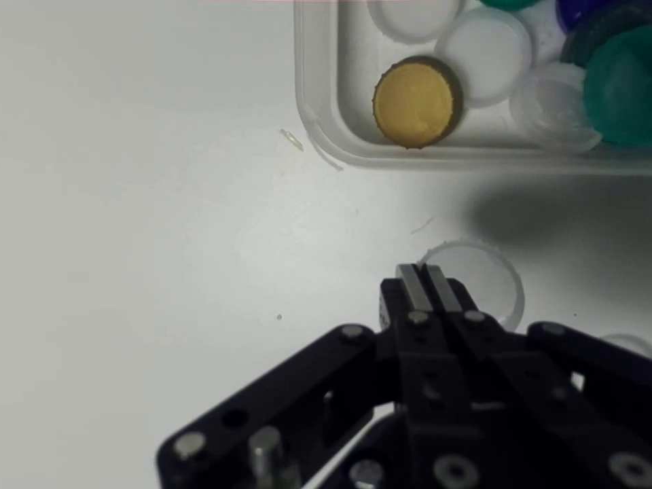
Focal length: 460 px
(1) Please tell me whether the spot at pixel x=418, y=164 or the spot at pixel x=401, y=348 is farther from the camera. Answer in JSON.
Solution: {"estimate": "spot at pixel x=418, y=164"}
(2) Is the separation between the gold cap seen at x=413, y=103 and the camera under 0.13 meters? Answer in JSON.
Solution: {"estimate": false}
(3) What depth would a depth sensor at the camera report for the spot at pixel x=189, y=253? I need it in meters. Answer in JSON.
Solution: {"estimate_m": 0.267}
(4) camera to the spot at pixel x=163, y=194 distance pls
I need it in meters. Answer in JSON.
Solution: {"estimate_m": 0.262}
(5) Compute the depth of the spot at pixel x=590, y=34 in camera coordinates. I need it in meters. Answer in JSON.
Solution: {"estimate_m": 0.173}
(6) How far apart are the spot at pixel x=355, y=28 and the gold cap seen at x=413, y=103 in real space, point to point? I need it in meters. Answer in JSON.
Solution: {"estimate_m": 0.048}
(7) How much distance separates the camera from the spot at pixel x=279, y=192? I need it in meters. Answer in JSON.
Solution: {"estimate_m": 0.245}
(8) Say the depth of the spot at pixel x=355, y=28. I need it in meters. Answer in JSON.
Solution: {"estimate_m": 0.216}
